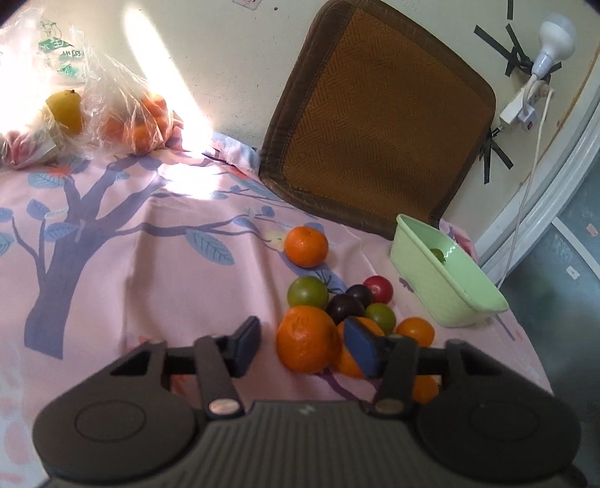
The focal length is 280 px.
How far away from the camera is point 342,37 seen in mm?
274

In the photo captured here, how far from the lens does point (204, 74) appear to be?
0.925ft

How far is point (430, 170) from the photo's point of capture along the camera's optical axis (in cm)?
44.8

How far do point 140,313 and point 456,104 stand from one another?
0.501 metres

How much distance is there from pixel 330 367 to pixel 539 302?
0.666 m

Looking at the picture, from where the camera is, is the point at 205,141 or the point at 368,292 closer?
the point at 368,292

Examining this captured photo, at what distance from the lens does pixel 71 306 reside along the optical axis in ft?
0.344

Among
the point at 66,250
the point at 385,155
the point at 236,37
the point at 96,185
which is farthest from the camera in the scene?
the point at 385,155

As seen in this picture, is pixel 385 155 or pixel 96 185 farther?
pixel 385 155

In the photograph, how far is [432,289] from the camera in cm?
29.1

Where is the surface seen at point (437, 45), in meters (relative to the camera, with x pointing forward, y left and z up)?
(0.294, -0.195, 0.318)

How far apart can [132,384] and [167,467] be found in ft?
0.100

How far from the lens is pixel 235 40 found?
26.1 cm

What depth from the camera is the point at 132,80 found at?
217mm

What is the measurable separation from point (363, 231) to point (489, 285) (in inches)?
8.51

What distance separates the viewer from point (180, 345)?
0.424 ft

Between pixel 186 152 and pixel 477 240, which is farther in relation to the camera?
pixel 477 240

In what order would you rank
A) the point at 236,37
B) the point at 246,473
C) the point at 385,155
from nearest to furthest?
the point at 246,473 → the point at 236,37 → the point at 385,155

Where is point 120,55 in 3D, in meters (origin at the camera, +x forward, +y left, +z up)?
(0.222, 0.234, 0.255)

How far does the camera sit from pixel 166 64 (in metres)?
0.255

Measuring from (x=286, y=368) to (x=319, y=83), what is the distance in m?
0.339

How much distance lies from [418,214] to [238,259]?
417 mm

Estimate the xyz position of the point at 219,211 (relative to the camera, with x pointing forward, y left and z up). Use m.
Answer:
(0.242, 0.078, 0.042)
